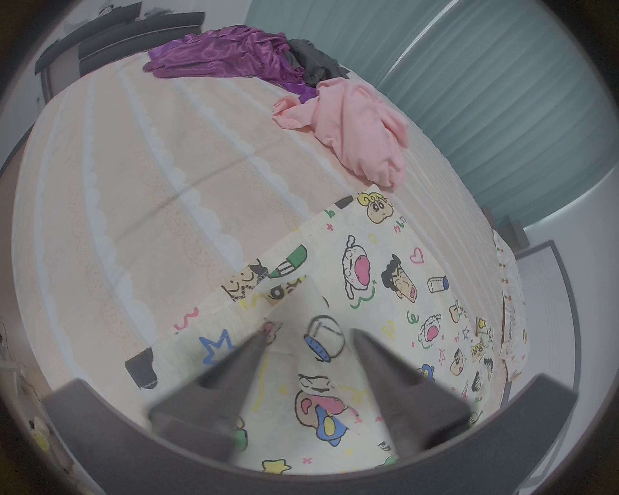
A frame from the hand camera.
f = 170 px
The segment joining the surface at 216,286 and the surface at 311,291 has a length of 6.8 cm.
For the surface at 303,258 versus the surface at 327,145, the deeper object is the surface at 327,145.
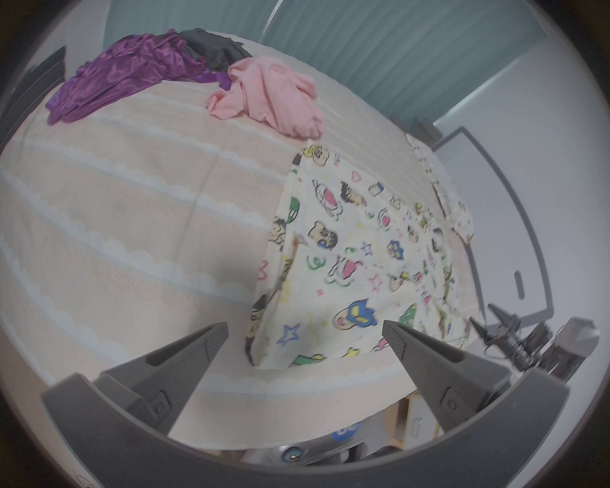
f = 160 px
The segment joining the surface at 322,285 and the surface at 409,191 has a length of 49.0 cm.
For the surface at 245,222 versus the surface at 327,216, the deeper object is the surface at 327,216.
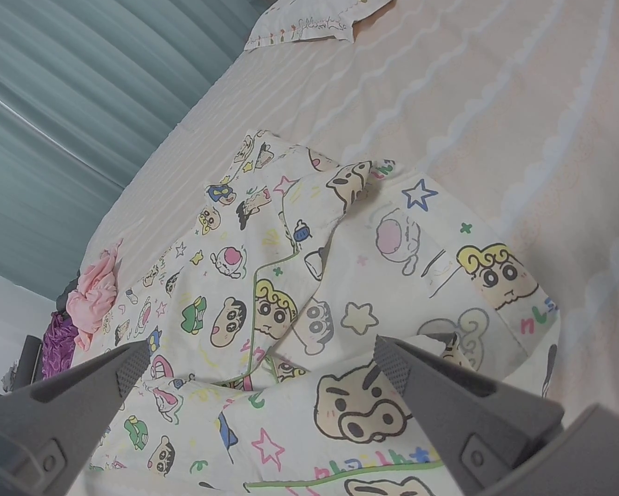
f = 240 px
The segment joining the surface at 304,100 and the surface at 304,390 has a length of 37.4 cm.
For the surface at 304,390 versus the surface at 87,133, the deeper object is the surface at 87,133.
